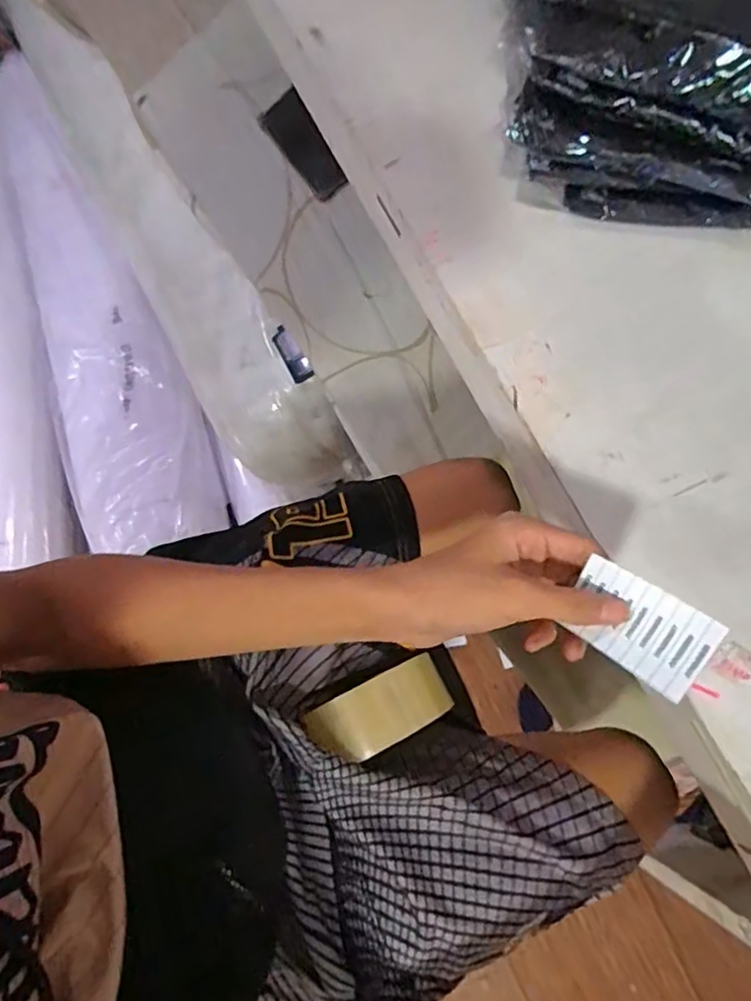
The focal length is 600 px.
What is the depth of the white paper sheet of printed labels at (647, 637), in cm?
31.1
